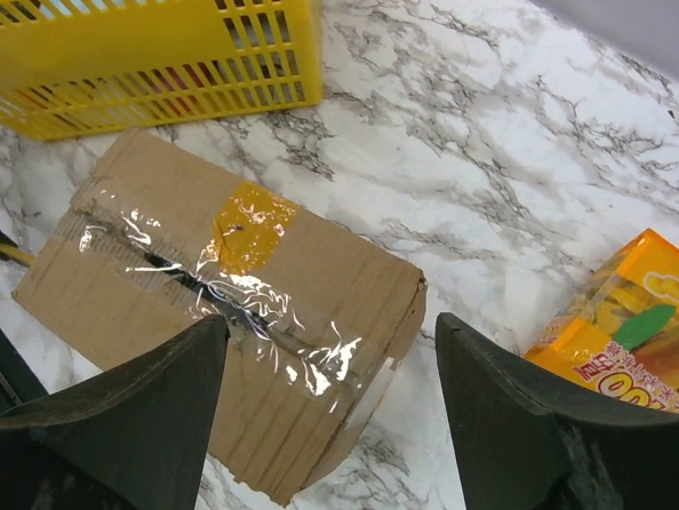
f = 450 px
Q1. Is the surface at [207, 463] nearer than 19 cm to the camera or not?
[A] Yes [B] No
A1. B

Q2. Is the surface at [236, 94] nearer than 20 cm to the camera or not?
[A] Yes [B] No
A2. B

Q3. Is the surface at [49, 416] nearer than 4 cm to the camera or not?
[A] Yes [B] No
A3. B

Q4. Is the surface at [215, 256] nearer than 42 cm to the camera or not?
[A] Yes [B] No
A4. A

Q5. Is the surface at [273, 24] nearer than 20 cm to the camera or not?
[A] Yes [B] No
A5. B

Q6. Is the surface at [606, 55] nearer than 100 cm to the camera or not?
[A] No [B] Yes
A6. B

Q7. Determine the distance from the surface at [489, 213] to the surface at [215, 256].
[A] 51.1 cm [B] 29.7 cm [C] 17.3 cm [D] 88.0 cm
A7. B

